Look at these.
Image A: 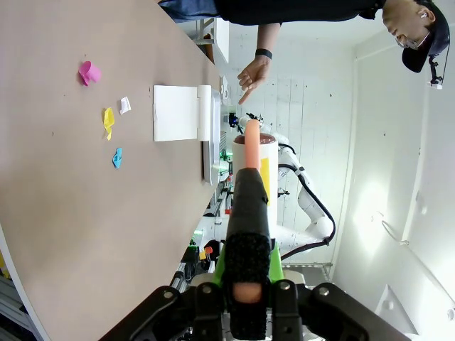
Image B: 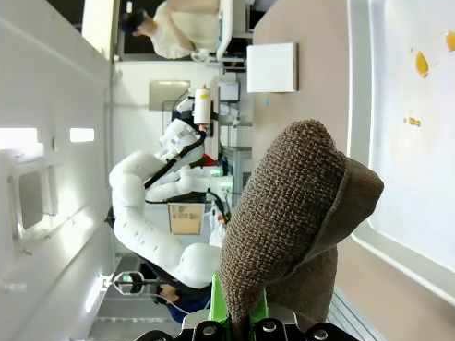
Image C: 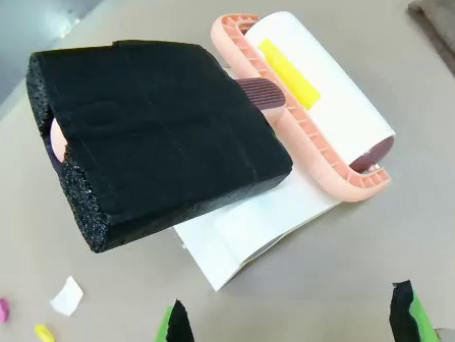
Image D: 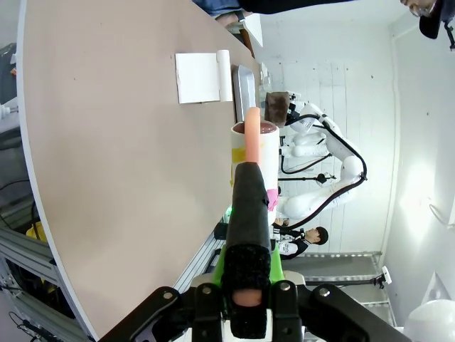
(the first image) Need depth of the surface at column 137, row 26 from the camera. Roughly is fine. 0.3 m
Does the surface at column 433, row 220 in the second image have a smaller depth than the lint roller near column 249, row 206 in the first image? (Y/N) N
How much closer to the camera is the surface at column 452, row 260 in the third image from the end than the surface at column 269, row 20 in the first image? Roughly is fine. 0.3 m
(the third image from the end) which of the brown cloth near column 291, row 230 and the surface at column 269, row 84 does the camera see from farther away the surface at column 269, row 84
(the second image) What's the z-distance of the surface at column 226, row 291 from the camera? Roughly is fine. 0.1 m
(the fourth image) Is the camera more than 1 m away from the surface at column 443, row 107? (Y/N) Y
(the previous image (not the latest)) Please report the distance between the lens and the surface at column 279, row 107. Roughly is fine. 0.2 m
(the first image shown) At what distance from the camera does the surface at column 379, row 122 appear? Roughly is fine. 2.8 m
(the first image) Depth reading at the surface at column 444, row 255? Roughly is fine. 1.5 m
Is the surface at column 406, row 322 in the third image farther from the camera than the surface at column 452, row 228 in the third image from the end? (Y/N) N
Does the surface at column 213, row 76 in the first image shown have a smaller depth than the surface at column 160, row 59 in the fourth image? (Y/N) N
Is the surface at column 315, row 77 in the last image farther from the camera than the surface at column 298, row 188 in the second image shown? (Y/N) Y
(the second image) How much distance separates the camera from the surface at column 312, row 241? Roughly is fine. 0.1 m
